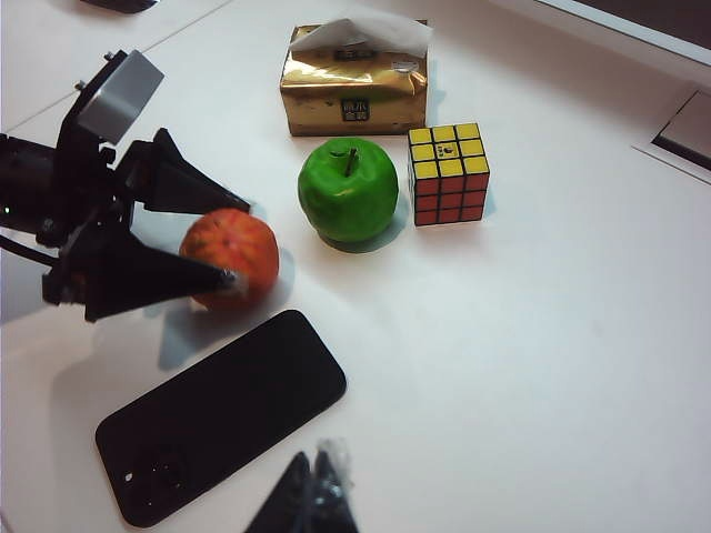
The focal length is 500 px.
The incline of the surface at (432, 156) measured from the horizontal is 0 degrees.
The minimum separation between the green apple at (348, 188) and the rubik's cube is 1.1 cm.
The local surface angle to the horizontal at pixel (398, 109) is 90 degrees.
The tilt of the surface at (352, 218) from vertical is 13 degrees.
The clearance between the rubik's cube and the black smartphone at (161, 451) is 12.3 cm.
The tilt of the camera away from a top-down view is 33 degrees.
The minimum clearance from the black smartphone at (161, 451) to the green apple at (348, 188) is 6.1 cm.
